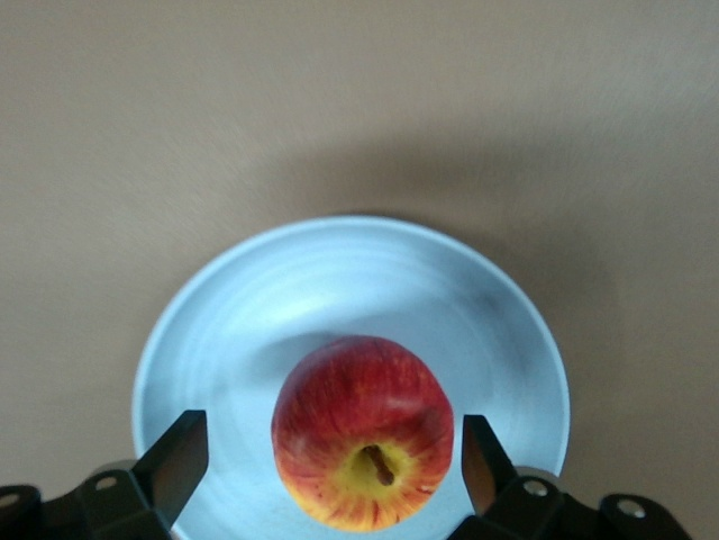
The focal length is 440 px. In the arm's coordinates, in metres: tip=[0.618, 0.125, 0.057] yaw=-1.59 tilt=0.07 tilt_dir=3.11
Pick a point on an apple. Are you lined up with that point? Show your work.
Apple: at (363, 422)
Spot straight below the gripper: (335, 439)
Offset right in the image ≈ 0.011 m
Offset up in the image ≈ 0.013 m
Image right, in the arm's axes = (cos(yaw), sin(yaw)) = (cos(-1.59), sin(-1.59)) = (-0.019, -1.000)
Image up, in the arm's axes = (-sin(yaw), cos(yaw)) = (1.000, -0.019)
Move = offset right * image right + offset up * image up = 0.011 * (-0.019, -1.000) + 0.013 * (1.000, -0.019) = (0.013, -0.011) m
Goal = tip + move = (0.618, 0.125) + (0.013, -0.011) = (0.631, 0.114) m
Distance to move = sqrt(0.013^2 + (-0.011)^2) = 0.017 m
Lined up (within 0.02 m)? 0.017 < 0.02, so yes
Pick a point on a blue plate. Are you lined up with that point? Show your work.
Blue plate: at (306, 284)
Spot straight below the gripper: (335, 439)
Offset right in the image ≈ -0.015 m
Offset up in the image ≈ 0.052 m
Image right, in the arm's axes = (cos(yaw), sin(yaw)) = (cos(-1.59), sin(-1.59)) = (-0.019, -1.000)
Image up, in the arm's axes = (-sin(yaw), cos(yaw)) = (1.000, -0.019)
Move = offset right * image right + offset up * image up = -0.015 * (-0.019, -1.000) + 0.052 * (1.000, -0.019) = (0.052, 0.014) m
Goal = tip + move = (0.618, 0.125) + (0.052, 0.014) = (0.670, 0.139) m
Distance to move = sqrt(0.052^2 + 0.014^2) = 0.054 m
Lined up (within 0.02 m)? 0.054 >= 0.02, so no
